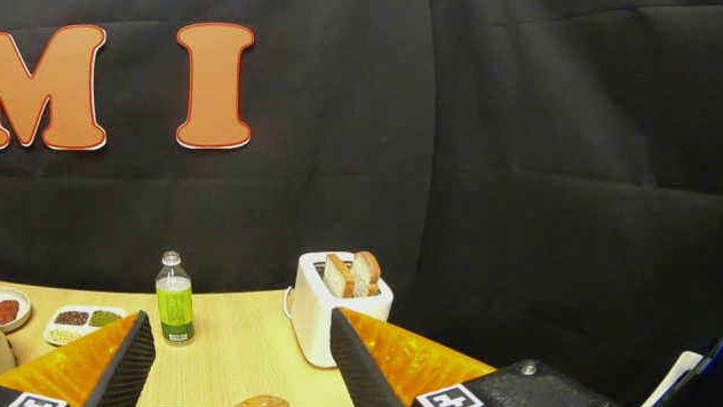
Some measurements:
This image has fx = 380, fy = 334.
### How far away does the spot at pixel 63,263 sit from the point where this was shot? No need to be exact. Reply in plain English.
The depth of the spot at pixel 63,263 is 0.63 m.

### What's the depth to the spot at pixel 485,102? No need to be exact. Reply in plain English.
The spot at pixel 485,102 appears at a camera distance of 0.78 m.

### what is distance of the spot at pixel 49,70 to the camera
No need to be exact. Reply in plain English.
Measured from the camera, the spot at pixel 49,70 is 0.49 m away.

### Range to the spot at pixel 78,312? No need to be exact. Reply in plain English.
In camera coordinates, the spot at pixel 78,312 has a depth of 0.52 m.

### distance from camera to the spot at pixel 331,210? No need to be exact. Reply in plain English.
Seen from the camera, the spot at pixel 331,210 lies at a depth of 0.85 m.

### Judge whether the spot at pixel 378,209 lies more than 2 m away from the camera. Answer yes or no.
no

